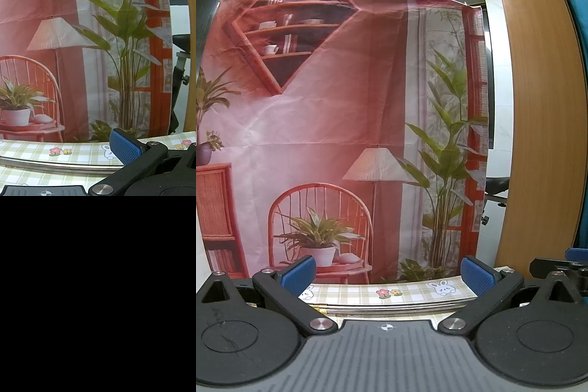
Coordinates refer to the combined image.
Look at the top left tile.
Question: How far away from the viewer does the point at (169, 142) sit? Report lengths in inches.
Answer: 29.9 in

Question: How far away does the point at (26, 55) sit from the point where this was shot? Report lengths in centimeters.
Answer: 86.7 cm

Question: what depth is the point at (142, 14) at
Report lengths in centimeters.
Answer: 83.9 cm

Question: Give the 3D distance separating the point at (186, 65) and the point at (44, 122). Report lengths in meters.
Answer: 0.850 m

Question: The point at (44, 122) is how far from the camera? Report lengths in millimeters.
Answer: 997 mm

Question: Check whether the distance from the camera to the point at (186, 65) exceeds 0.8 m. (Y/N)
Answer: Y

